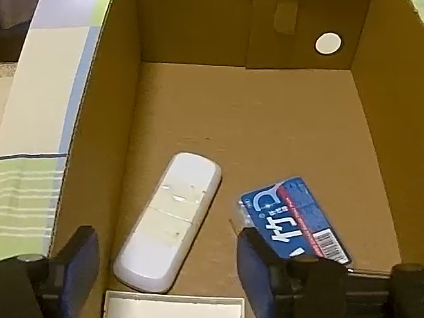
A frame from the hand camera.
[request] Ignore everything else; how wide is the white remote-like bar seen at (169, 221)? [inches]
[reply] 1.6 in
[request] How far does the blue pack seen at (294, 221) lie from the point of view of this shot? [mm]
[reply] 300 mm
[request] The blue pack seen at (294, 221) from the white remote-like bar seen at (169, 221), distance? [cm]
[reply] 8.4 cm
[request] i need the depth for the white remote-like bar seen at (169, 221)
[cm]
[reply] 32.0 cm
